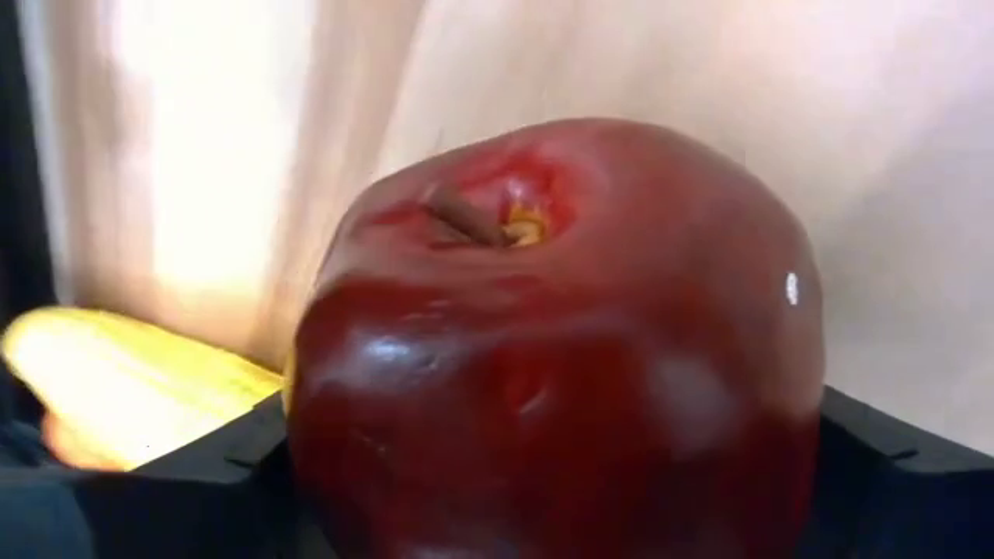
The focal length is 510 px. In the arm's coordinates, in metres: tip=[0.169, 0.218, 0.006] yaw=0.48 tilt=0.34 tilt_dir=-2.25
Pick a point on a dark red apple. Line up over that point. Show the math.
Dark red apple: pixel (542, 357)
Going straight down, the gripper lands at: (564, 324)
Error right in the image ≈ 0.008 m (measured parallel to the ground, though from here the point appears left of the landing spot)
Error up in the image ≈ 0.035 m (measured parallel to the ground, though from here the point appears below the landing spot)
Image right, in the arm's axes = (cos(yaw), sin(yaw)) = (cos(0.48), sin(0.48)) = (0.887, 0.462)
Image up, in the arm's axes = (-sin(yaw), cos(yaw)) = (-0.462, 0.887)
Move = error right × image right + error up × image up = 0.008 × (0.887, 0.462) + 0.035 × (-0.462, 0.887) = (-0.009, 0.035) m
Goal = tip + move = (0.169, 0.218) + (-0.009, 0.035) = (0.160, 0.253) m
Length of the move = √((-0.009)² + 0.035²) = 0.036 m
Already lined up (within 0.02 m)? 0.036 ≥ 0.02, so no
